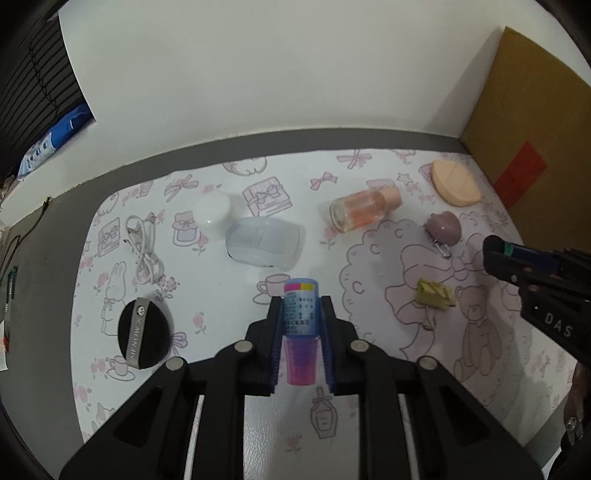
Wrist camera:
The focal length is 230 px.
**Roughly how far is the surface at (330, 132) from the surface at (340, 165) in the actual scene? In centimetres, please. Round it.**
Approx. 6 cm.

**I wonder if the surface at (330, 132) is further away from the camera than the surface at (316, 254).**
Yes.

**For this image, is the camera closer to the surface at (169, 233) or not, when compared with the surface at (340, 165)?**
Yes.

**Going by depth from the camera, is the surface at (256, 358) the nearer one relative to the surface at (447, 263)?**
Yes.

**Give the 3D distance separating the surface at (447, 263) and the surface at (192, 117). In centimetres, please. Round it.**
Approx. 31 cm.

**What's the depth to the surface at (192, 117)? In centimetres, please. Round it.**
Approx. 21 cm.

